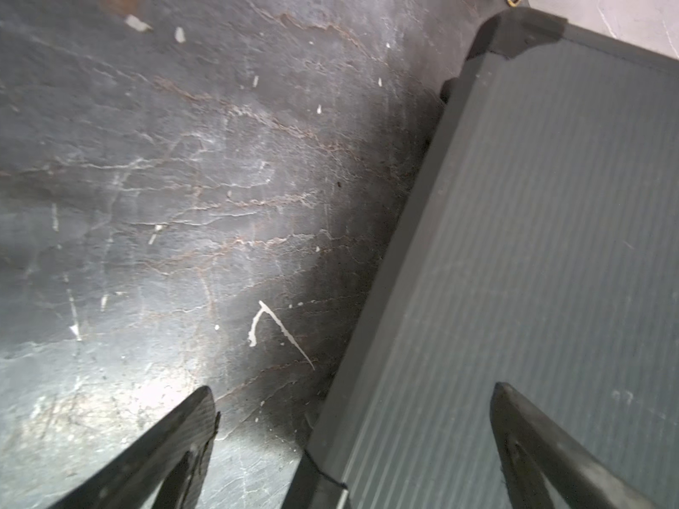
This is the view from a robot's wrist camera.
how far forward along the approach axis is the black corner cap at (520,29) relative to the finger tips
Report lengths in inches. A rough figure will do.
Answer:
Around 5 inches forward.
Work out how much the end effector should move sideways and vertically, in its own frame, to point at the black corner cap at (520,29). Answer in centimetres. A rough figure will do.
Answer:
Move the gripper 10 centimetres right and 12 centimetres up.
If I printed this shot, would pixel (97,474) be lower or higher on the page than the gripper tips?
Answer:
In the shot, pixel (97,474) appears lower than the gripper tips.
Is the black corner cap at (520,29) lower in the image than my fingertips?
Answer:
No.
